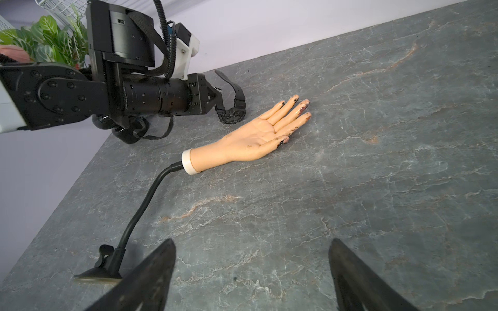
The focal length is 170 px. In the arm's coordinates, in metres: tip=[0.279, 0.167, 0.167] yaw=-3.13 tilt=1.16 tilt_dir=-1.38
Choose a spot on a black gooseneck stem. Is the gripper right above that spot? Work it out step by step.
Black gooseneck stem: pixel (139, 210)
Where the gripper would land: (301, 276)
Error right in the image ≈ -0.272 m
Error up in the image ≈ 0.097 m
Image right, in the arm's axes = (cos(yaw), sin(yaw)) = (cos(-3.13), sin(-3.13)) = (-1.000, -0.012)
Image up, in the arm's axes = (-sin(yaw), cos(yaw)) = (0.012, -1.000)
Move = error right * image right + error up * image up = -0.272 * (-1.000, -0.012) + 0.097 * (0.012, -1.000) = (0.273, -0.094) m
Goal = tip + move = (0.279, 0.167) + (0.273, -0.094) = (0.552, 0.073) m
Distance to move = sqrt(0.273^2 + (-0.094)^2) = 0.289 m
Lined up (within 0.02 m)? 0.289 >= 0.02, so no
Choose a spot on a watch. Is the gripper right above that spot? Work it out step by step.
Watch: pixel (234, 114)
Where the gripper would land: (301, 276)
Error right in the image ≈ -0.095 m
Error up in the image ≈ 0.280 m
Image right, in the arm's axes = (cos(yaw), sin(yaw)) = (cos(-3.13), sin(-3.13)) = (-1.000, -0.012)
Image up, in the arm's axes = (-sin(yaw), cos(yaw)) = (0.012, -1.000)
Move = error right * image right + error up * image up = -0.095 * (-1.000, -0.012) + 0.280 * (0.012, -1.000) = (0.098, -0.279) m
Goal = tip + move = (0.279, 0.167) + (0.098, -0.279) = (0.377, -0.112) m
Distance to move = sqrt(0.098^2 + (-0.279)^2) = 0.296 m
Lined up (within 0.02 m)? 0.296 >= 0.02, so no
